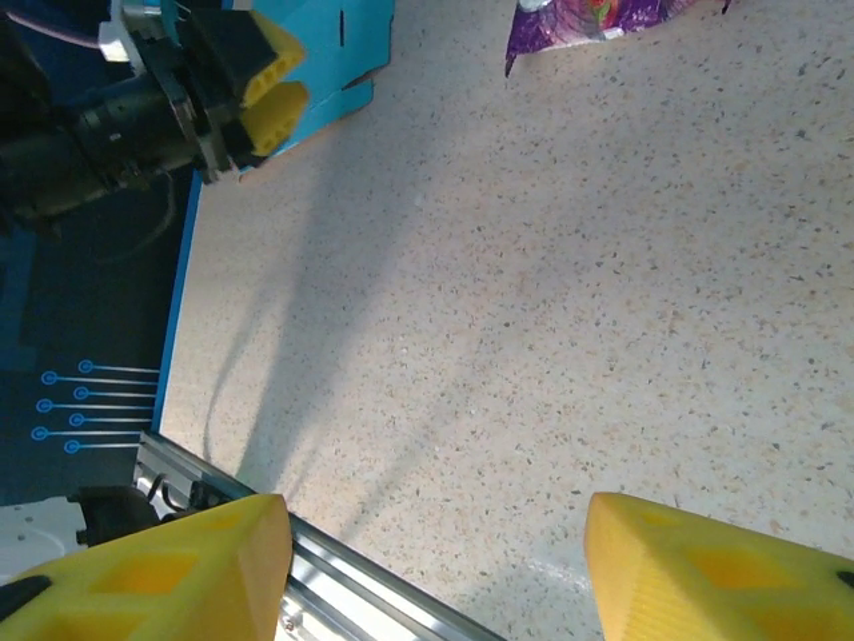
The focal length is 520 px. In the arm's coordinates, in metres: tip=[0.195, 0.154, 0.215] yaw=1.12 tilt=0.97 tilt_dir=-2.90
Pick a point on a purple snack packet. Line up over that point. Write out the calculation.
Purple snack packet: pixel (543, 23)
Going straight down, the gripper lands at: (739, 473)
Gap right in the picture ≈ -0.064 m
Gap up in the picture ≈ 0.262 m
Picture right, in the arm's axes = (cos(yaw), sin(yaw)) = (cos(1.12), sin(1.12)) = (0.436, 0.900)
Picture up, in the arm's axes = (-sin(yaw), cos(yaw)) = (-0.900, 0.436)
Move = gap right × picture right + gap up × picture up = -0.064 × (0.436, 0.900) + 0.262 × (-0.900, 0.436) = (-0.264, 0.057) m
New position = tip + move = (0.195, 0.154) + (-0.264, 0.057) = (-0.069, 0.211) m
Length of the move = √((-0.264)² + 0.057²) = 0.270 m
Lined up to begin with (within 0.02 m)? 0.270 ≥ 0.02, so no
